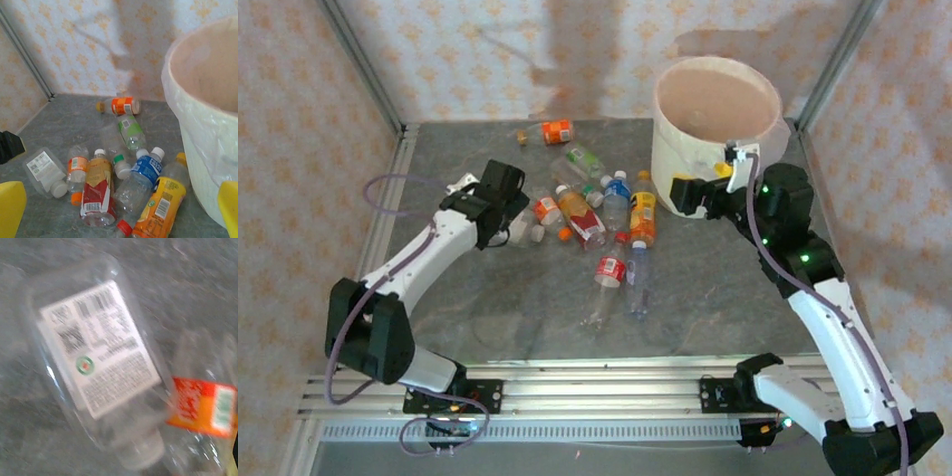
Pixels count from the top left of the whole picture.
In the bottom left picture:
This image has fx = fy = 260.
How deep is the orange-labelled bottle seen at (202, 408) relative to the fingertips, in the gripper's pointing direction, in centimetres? 9.4 cm
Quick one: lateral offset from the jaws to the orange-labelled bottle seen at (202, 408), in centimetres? Right: 7.6 cm
